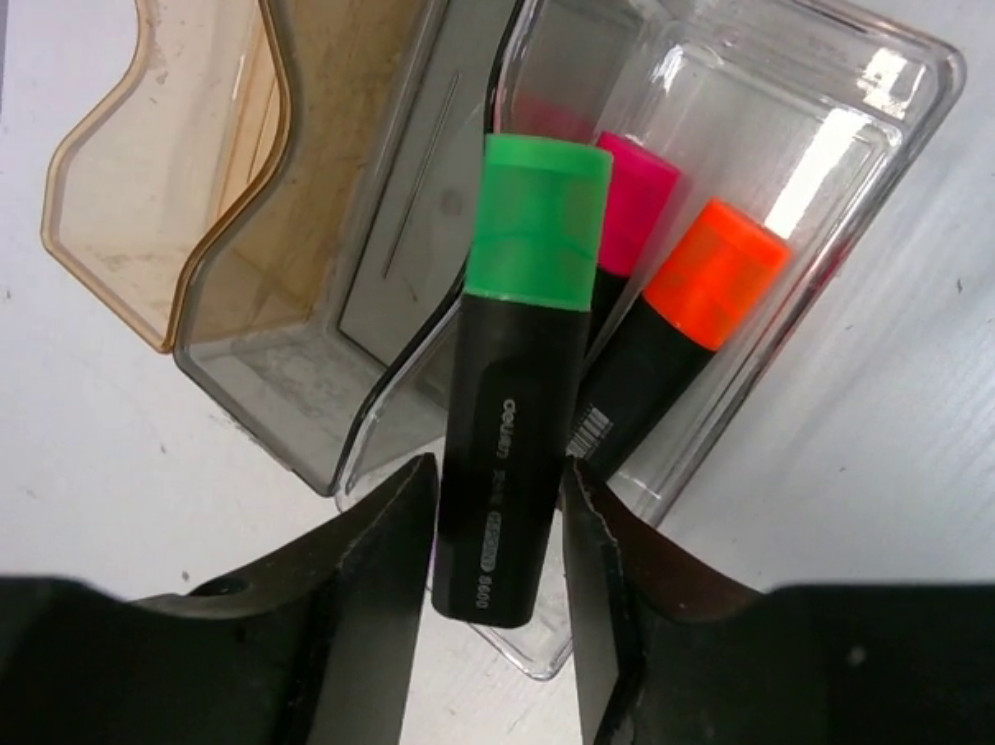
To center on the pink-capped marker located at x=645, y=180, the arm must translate right.
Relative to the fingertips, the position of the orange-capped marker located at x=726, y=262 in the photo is higher.
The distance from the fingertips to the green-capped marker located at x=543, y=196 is 6.2 cm.
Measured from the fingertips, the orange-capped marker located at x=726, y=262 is 7.9 cm away.
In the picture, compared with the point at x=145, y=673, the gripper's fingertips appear higher.
